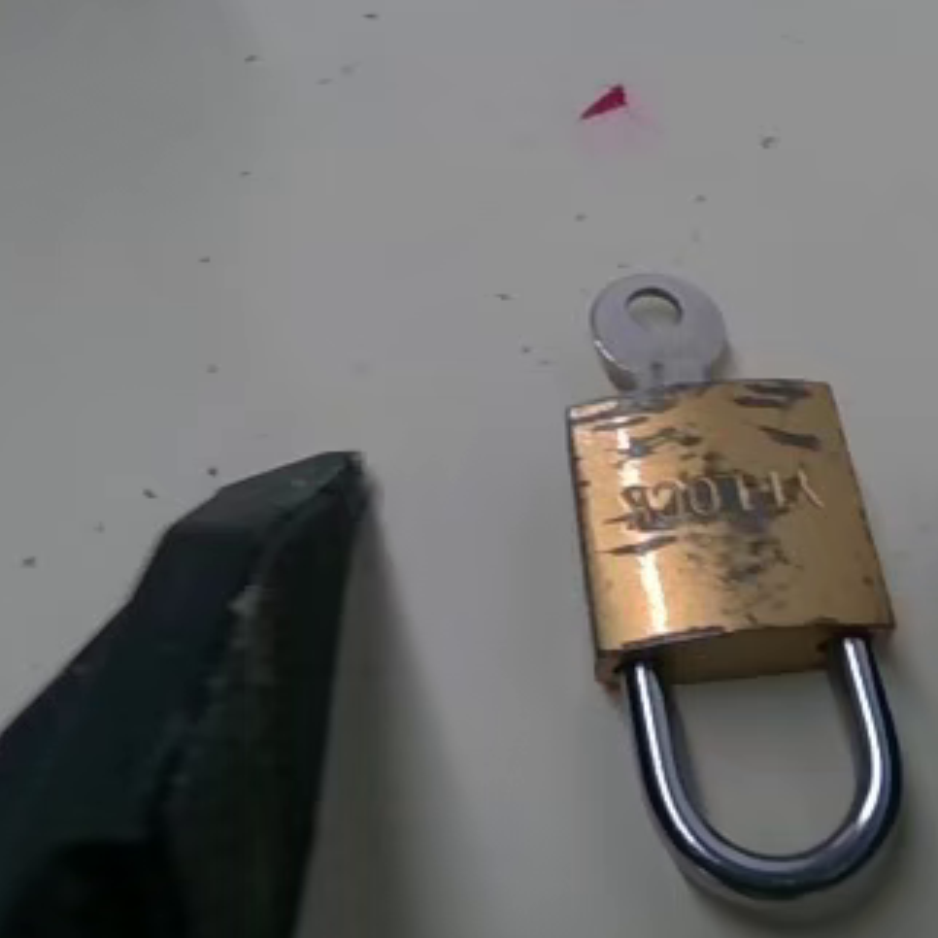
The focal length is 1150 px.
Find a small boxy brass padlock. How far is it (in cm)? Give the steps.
Location: (729, 549)
Edge pixels: (592, 603), (878, 568)
Size in pixels = √((878 − 592)² + (603 − 568)²) = 288 px
Real size ≈ 2.4 cm
Distance = focal length × real size ÷ size in pixels = 1150 × 2.4 ÷ 288 = 9.6 cm
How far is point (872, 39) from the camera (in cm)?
14.7
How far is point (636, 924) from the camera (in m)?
0.09
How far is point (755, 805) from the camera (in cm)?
9.3
